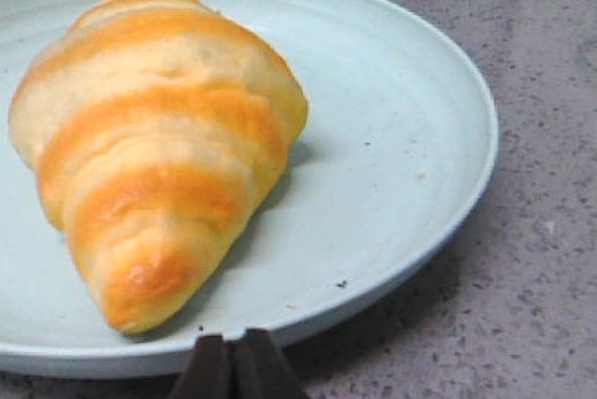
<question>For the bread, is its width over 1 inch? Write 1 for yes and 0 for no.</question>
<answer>1</answer>
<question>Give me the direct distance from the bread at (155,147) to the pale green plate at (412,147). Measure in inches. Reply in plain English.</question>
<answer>3.6 inches</answer>
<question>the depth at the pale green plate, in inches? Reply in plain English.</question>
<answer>It's roughly 9.0 inches from the lens.</answer>
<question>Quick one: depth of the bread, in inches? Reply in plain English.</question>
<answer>6.9 inches from the camera.</answer>
